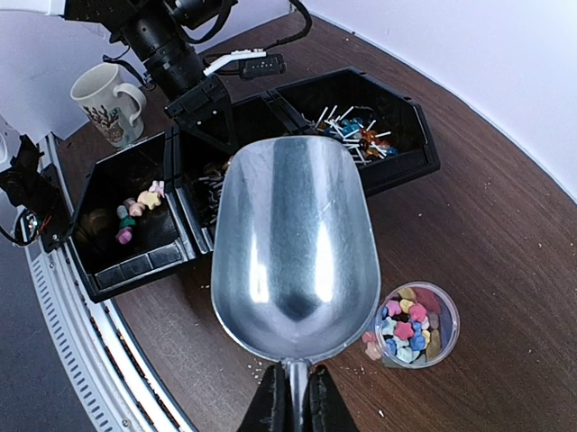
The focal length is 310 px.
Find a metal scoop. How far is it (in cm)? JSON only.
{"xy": [297, 276], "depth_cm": 11.9}
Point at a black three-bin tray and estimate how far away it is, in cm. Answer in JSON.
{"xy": [279, 112], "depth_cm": 30.6}
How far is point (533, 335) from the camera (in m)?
0.322
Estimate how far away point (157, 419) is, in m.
0.295
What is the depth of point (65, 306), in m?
0.359
